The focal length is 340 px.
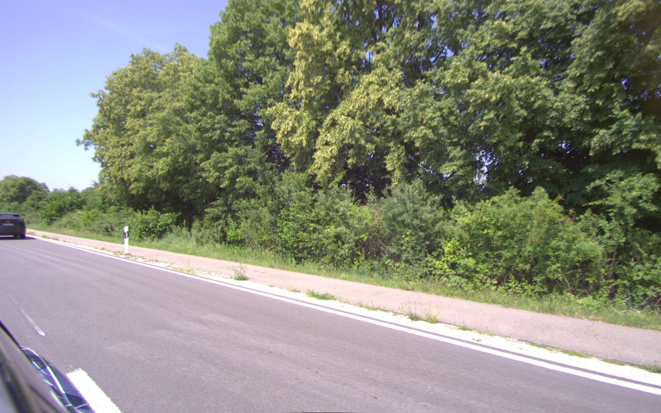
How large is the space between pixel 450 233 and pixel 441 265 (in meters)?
0.94

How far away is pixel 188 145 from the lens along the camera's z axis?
67.7ft

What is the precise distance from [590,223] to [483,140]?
3.23m

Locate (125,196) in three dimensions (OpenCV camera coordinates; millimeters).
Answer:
(-16822, -695, 28857)

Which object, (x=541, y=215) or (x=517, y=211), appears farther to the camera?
(x=517, y=211)

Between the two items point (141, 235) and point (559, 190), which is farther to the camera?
point (141, 235)

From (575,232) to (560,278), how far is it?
103 centimetres

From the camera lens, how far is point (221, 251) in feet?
53.9

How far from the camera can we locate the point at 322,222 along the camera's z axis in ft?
40.0

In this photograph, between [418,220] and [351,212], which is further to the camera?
[351,212]

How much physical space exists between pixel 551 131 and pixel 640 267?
4.41m

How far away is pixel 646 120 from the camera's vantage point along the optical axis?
22.4ft

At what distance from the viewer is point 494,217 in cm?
846

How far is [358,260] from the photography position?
11105 millimetres

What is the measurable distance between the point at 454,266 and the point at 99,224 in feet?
109

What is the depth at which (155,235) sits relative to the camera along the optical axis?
75.6ft

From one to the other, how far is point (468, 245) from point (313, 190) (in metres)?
5.59

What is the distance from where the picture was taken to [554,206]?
7.46m

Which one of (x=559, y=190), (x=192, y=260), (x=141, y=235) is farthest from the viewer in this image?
(x=141, y=235)

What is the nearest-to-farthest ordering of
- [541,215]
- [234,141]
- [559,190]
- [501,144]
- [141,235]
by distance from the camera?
[541,215]
[559,190]
[501,144]
[234,141]
[141,235]

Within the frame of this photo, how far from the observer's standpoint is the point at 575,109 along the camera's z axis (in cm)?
752

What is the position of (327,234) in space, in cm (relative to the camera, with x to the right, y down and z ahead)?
(8, 95, 1171)

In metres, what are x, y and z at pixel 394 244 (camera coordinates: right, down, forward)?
(2.27, 1.24, 11.32)
